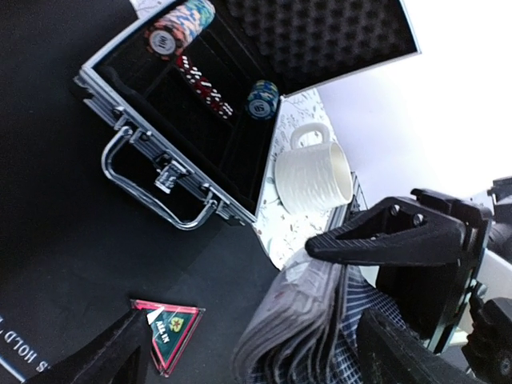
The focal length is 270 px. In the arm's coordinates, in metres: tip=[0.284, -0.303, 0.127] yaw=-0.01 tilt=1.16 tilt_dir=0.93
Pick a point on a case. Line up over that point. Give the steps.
Case: pixel (299, 44)
Spot straight below the gripper: (254, 326)
Offset right in the image ≈ 0.126 m
Offset up in the image ≈ 0.303 m
Image right, in the arm's axes = (cos(yaw), sin(yaw)) = (cos(-0.01), sin(-0.01)) = (1.000, -0.010)
Image up, in the arm's axes = (-sin(yaw), cos(yaw)) = (0.010, 1.000)
Move = offset right × image right + offset up × image up = 0.126 × (1.000, -0.010) + 0.303 × (0.010, 1.000) = (0.129, 0.302) m
Goal = tip + move = (0.284, -0.303) + (0.129, 0.302) = (0.413, -0.001) m
Length of the move = √(0.129² + 0.302²) = 0.328 m
Lined up already (within 0.02 m)? 0.328 ≥ 0.02, so no
